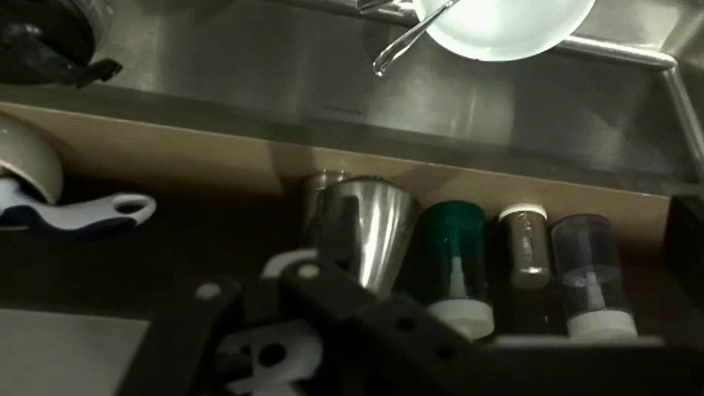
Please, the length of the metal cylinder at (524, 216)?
About 80 millimeters
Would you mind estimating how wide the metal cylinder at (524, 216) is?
About 38 millimeters
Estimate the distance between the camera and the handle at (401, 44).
About 522 millimeters
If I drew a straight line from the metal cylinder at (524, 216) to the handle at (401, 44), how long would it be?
About 201 millimeters
